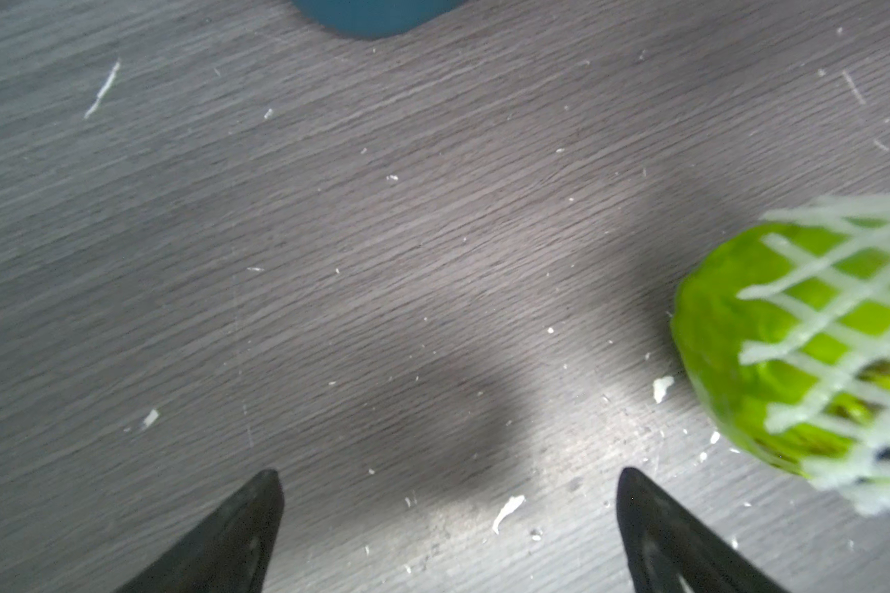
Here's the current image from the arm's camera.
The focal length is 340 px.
Prompt: How does the arm need to move the fingertips, in the gripper frame, to reach the fruit at (713, 330) in millimetres? Number only. Count left and down and forward as positive. It may not be in the frame, in which case answer "NOT_FOUND".
Response: (-82, -32, 26)

